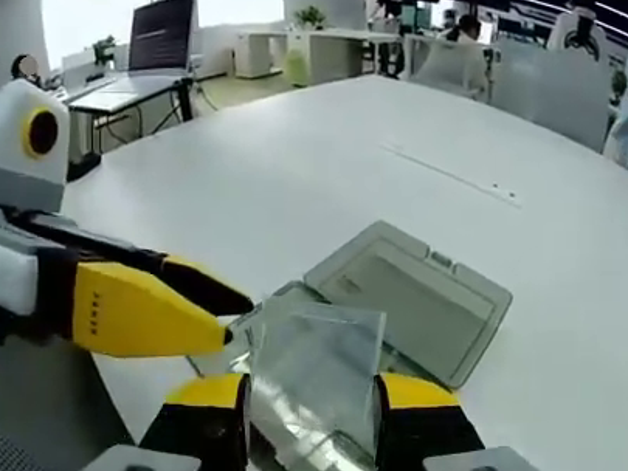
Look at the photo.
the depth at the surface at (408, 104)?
Around 34.9 in.
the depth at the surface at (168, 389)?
Around 9.4 in.
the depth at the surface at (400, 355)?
Around 8.8 in.
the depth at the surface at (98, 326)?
Around 3.4 in.
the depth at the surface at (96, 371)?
Around 9.8 in.
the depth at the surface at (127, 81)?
Around 33.1 in.
